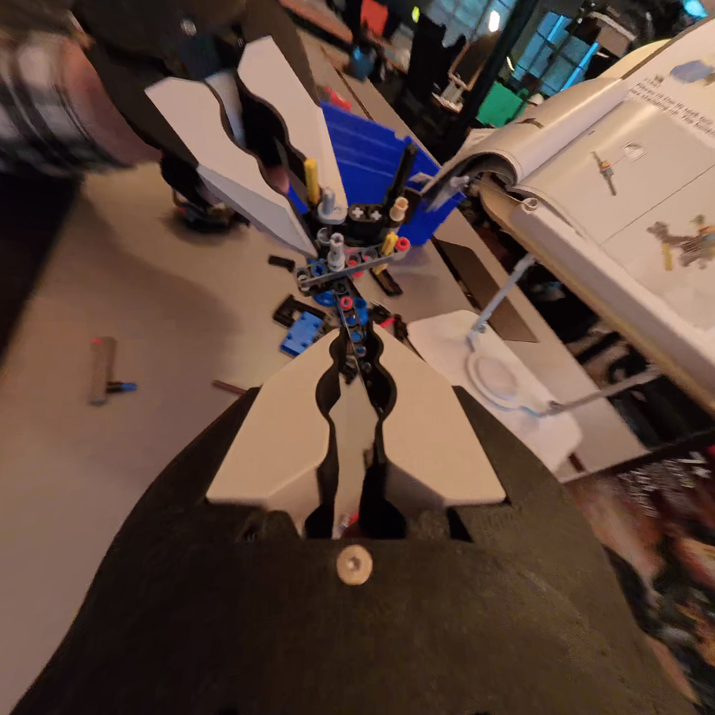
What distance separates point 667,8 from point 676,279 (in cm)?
837.5

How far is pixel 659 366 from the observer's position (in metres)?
0.230

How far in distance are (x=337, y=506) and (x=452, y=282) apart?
41.1cm

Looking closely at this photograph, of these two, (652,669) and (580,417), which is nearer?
(652,669)

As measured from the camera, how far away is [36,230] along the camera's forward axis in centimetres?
24.8

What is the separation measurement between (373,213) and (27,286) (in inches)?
10.68

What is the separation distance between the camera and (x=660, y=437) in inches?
41.31

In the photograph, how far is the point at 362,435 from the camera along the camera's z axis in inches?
10.52

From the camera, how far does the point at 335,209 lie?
0.131 metres

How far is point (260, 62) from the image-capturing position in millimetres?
142

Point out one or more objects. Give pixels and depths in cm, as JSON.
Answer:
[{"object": "grey cross beam", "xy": [340, 268], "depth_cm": 13.4}, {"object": "black holed beam", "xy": [353, 321], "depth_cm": 13.8}, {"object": "blue bin", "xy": [368, 147], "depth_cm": 55.7}, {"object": "open instruction booklet", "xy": [619, 193], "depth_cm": 24.8}, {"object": "assembly", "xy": [359, 216], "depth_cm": 12.9}]

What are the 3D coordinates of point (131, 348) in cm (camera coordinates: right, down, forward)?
(-17.6, -0.7, 23.4)

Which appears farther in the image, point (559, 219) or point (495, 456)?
point (559, 219)

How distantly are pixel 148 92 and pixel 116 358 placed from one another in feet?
0.571

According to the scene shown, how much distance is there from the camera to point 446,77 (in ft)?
9.344

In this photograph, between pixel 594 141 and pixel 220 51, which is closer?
pixel 220 51

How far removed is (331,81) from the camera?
0.933m

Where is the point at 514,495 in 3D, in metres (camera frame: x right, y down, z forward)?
(0.034, 0.030, 0.064)
